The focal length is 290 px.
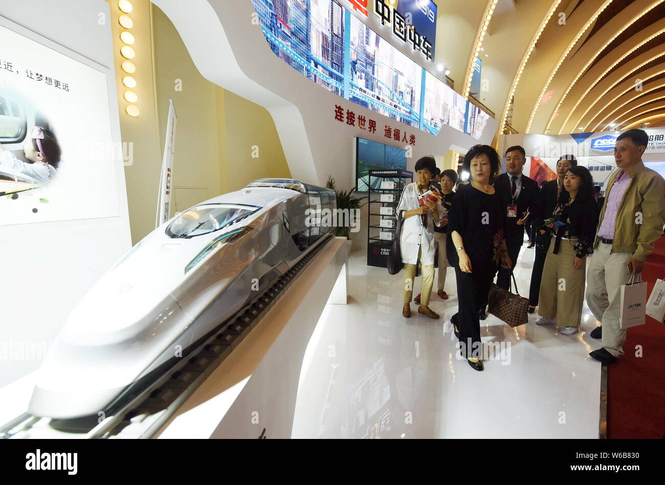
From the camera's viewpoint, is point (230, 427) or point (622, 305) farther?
point (622, 305)

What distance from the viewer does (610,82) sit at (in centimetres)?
2045

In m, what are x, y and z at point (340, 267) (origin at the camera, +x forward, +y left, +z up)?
(3.32, -0.10, -0.29)

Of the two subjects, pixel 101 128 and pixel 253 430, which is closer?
pixel 253 430

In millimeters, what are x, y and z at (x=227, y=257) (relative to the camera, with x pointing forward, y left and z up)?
(1176, 421, -61)

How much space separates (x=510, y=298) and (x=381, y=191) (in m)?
3.28

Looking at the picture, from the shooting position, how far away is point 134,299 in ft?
2.96

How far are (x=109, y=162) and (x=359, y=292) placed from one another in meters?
2.99

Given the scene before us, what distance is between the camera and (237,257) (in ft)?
4.05

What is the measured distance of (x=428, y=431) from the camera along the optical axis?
5.25 ft

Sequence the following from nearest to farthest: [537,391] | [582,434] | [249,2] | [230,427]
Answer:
[230,427] < [582,434] < [537,391] < [249,2]

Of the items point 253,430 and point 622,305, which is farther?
point 622,305

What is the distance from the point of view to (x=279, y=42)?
423 cm

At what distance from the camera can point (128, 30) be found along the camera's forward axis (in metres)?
3.28

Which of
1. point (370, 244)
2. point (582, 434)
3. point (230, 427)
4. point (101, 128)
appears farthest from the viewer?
point (370, 244)

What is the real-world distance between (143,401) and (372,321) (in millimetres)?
2403

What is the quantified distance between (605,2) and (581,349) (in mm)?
15738

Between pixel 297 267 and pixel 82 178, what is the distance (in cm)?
186

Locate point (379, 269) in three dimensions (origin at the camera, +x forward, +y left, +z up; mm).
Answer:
(5031, -806, -471)

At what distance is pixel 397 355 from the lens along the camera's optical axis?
7.72 ft

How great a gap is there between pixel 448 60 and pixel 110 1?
1081 cm

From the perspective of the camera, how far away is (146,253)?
1.15 meters

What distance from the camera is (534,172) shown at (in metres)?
11.3
